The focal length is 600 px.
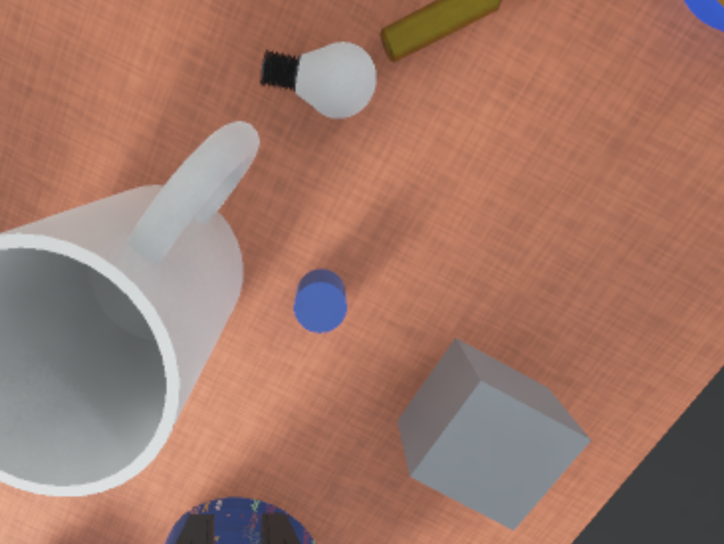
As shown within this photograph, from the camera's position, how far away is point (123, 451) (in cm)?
14.6

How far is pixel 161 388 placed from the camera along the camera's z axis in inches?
7.34

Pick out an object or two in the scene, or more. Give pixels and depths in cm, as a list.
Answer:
- cylinder (320, 300): 21.9 cm
- mug (72, 340): 19.9 cm
- bulb (324, 78): 20.2 cm
- block (488, 435): 21.1 cm

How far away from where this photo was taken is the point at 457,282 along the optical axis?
0.796 ft

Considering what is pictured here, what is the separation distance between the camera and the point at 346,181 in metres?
0.23

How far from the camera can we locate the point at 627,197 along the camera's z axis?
239mm

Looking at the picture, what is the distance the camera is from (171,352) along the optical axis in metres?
0.13
